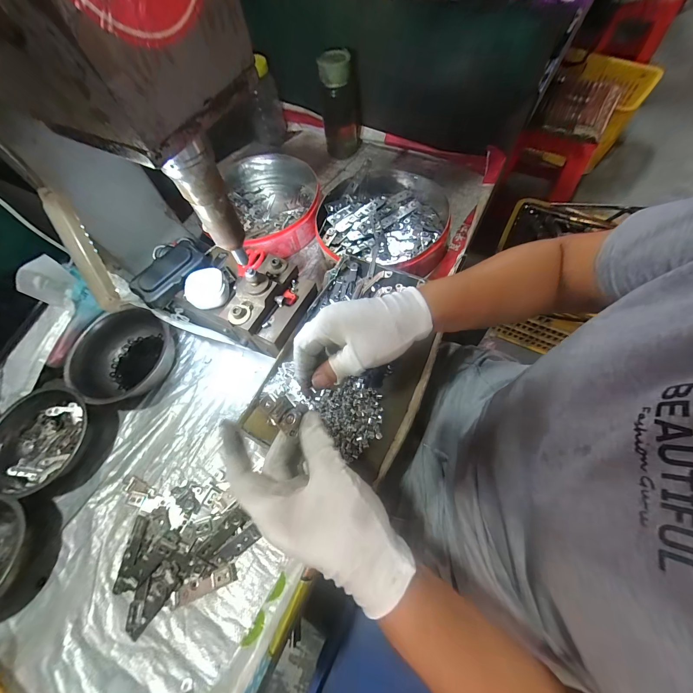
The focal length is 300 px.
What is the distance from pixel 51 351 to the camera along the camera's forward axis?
1.530 ft

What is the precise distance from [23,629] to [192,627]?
21.2 centimetres

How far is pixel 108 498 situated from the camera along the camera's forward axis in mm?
424

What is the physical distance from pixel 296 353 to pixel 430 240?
417mm

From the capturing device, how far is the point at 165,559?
375 millimetres

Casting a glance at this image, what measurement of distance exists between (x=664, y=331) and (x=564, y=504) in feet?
0.475

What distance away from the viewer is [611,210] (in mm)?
1008

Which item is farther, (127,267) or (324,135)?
(324,135)

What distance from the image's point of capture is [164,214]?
1.498 ft

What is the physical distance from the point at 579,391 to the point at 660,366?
5.5 cm

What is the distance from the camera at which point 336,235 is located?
0.574 m

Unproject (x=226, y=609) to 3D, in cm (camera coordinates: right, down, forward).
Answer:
(-14.4, 31.4, 36.3)

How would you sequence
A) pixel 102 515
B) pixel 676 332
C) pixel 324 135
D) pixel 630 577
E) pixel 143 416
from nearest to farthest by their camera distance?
pixel 630 577 → pixel 676 332 → pixel 102 515 → pixel 143 416 → pixel 324 135

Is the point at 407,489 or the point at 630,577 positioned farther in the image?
the point at 407,489

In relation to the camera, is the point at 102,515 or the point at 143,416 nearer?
the point at 102,515

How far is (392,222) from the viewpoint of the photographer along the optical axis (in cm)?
59.6

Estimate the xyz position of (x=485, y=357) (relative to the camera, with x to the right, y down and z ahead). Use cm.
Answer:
(25.2, 1.9, 55.2)

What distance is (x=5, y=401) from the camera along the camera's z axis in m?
0.449

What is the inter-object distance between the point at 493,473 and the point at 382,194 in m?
0.544

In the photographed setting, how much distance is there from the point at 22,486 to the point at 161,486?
0.618ft

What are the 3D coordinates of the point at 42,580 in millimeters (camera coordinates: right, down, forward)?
(-394, 304, 393)

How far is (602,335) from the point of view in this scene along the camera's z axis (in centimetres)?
25.8

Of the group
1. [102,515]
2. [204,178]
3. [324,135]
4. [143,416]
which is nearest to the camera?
[204,178]
